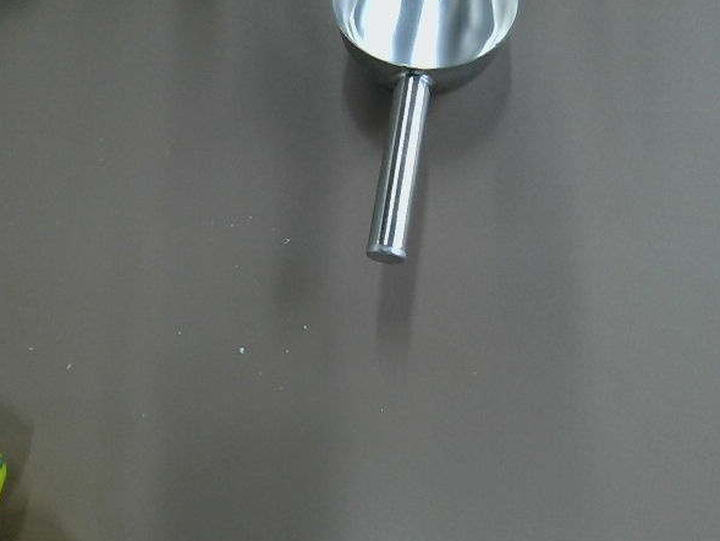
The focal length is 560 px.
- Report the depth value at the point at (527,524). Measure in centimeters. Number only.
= 29.1
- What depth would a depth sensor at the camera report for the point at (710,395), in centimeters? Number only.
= 29.4
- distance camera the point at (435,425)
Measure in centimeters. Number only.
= 30.1
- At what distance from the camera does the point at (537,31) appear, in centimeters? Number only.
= 32.6
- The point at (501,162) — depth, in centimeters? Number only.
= 31.7
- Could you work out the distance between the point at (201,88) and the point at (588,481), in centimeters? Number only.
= 30.6
